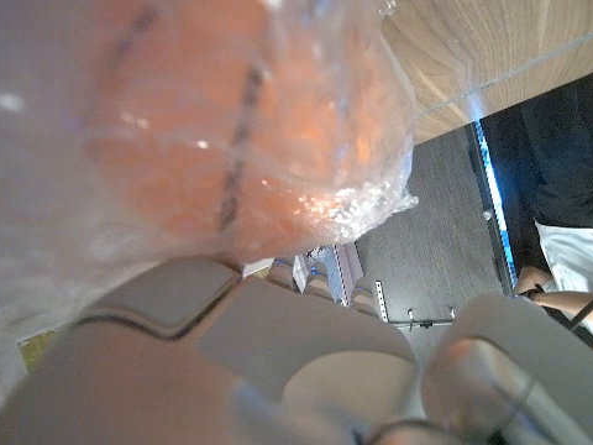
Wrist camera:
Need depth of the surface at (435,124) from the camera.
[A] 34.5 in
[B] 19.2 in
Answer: [B] 19.2 in
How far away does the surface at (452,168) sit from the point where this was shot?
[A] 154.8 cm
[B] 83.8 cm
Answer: [A] 154.8 cm
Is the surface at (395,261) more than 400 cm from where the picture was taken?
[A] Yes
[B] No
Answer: [B] No
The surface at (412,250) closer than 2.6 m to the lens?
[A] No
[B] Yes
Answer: [B] Yes
